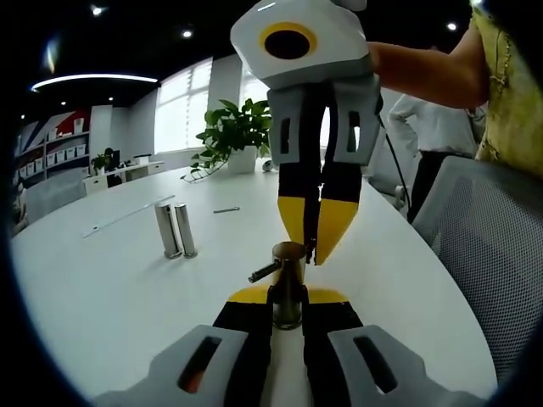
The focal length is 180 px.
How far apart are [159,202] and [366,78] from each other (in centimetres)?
47.2

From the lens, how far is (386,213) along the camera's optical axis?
0.340 m

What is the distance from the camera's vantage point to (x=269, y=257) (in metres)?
0.196

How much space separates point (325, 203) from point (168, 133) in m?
3.998

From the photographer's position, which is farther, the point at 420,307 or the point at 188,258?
the point at 188,258

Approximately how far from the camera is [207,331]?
0.055 m

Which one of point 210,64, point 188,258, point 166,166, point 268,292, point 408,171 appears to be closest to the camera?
point 268,292

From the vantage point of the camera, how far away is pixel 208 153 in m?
0.662

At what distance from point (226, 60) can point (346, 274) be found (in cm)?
334.1

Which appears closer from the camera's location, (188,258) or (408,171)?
(188,258)

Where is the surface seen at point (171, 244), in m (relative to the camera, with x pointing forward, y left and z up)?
(0.175, 0.131, -0.044)

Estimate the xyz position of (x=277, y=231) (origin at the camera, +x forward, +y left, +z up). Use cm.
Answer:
(26.0, 1.0, -3.6)

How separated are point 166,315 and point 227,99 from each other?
2.929 meters

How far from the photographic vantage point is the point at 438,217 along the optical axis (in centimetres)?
22.1

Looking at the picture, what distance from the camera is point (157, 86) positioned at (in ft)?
8.690

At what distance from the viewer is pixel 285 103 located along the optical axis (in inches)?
4.20

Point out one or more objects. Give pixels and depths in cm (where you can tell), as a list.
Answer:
- spare cotter pin (232,209): 33.6 cm
- matte white tabletop (103,289)
- thin wire cotter pin (264,273)

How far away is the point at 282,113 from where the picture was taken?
10.9cm
